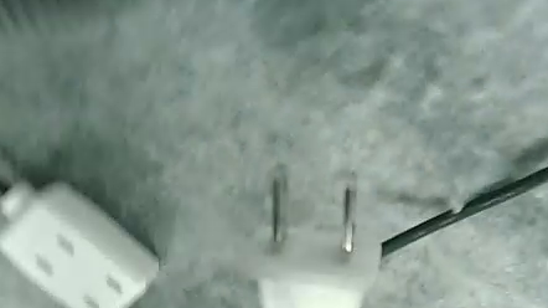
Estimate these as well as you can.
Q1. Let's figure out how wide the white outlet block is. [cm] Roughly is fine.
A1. 3 centimeters.

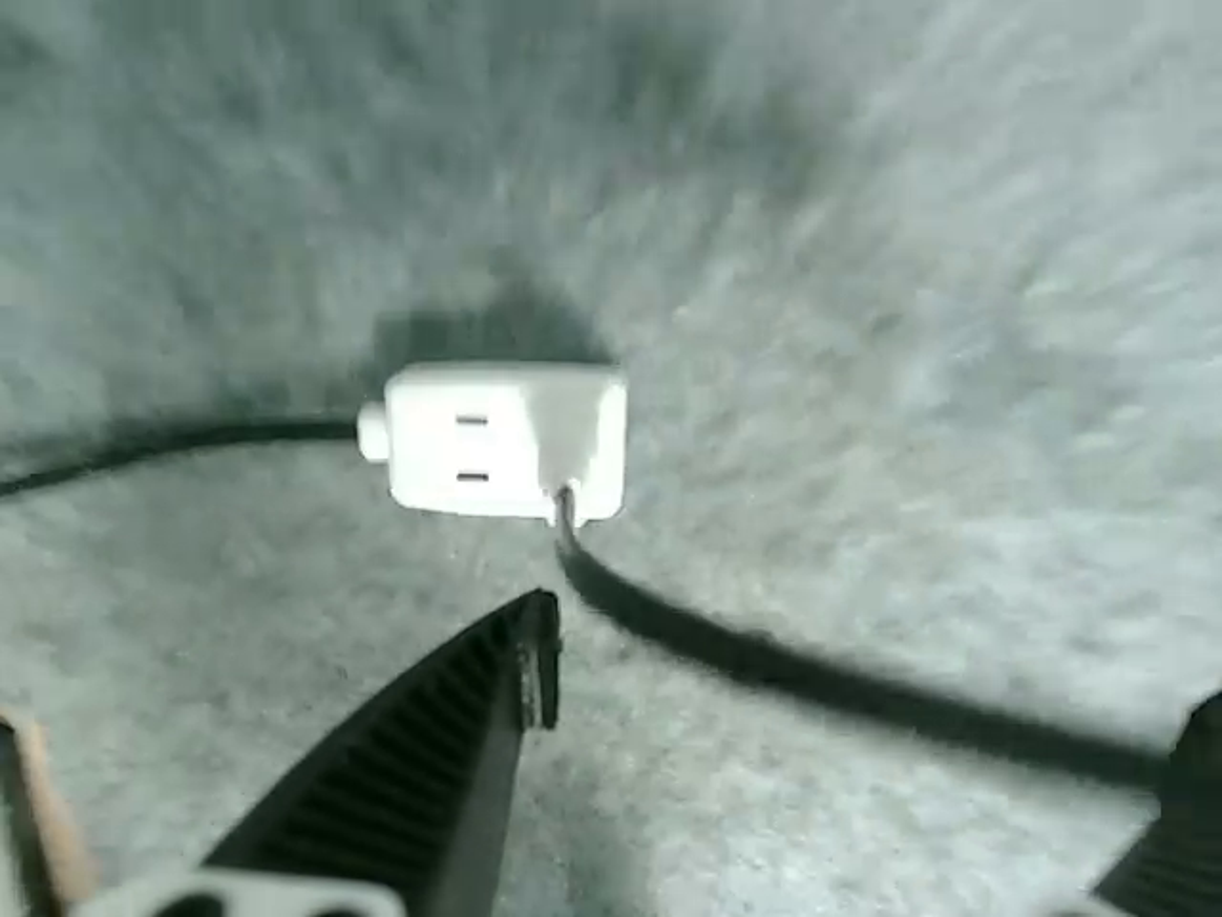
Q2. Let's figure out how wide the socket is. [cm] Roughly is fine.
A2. 3 centimeters.

